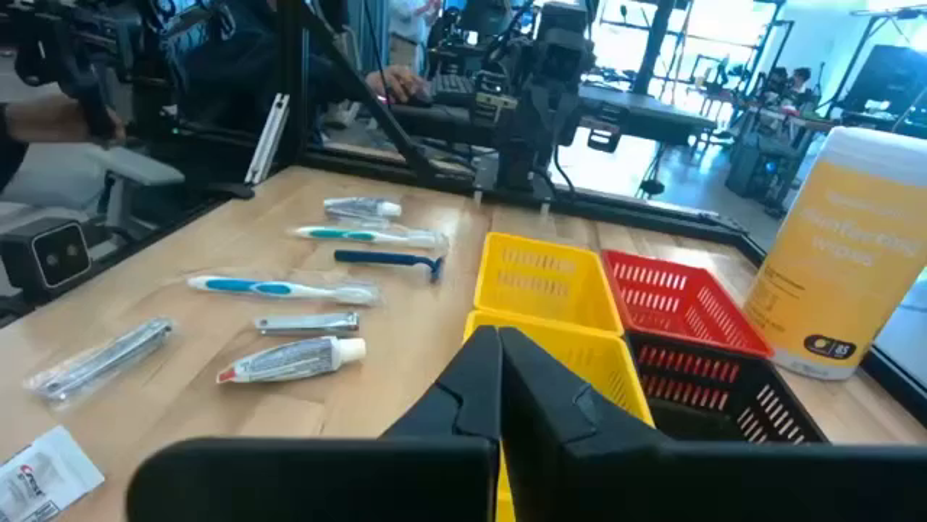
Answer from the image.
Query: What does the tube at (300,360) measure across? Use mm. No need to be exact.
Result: 24
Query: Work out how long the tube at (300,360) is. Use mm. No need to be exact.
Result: 98
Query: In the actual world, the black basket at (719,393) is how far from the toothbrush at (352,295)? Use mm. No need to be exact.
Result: 307
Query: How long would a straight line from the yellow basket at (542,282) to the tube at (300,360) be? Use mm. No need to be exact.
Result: 257
